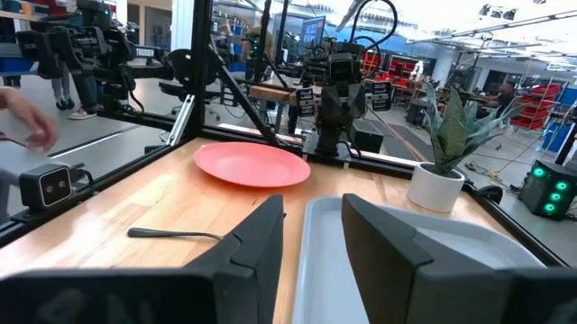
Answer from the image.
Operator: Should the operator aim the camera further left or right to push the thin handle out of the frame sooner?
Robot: right
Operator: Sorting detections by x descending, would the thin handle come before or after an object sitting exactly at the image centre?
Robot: after
